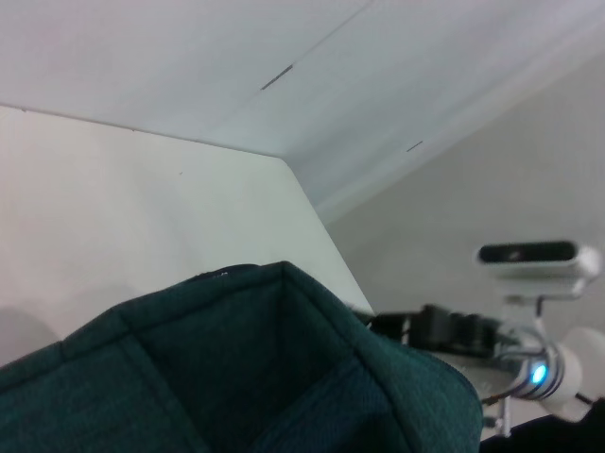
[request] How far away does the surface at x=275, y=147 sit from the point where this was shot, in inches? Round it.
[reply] I'd estimate 33 inches.
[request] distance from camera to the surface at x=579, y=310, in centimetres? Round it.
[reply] The surface at x=579, y=310 sits about 141 centimetres away.
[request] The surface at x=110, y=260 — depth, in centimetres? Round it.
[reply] 44 centimetres or so.
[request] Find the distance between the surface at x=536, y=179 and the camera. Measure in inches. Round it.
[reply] Somewhere near 54 inches.
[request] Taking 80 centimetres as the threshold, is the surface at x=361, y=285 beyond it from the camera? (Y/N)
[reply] Y.
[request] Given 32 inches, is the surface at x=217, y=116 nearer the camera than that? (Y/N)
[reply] Y.
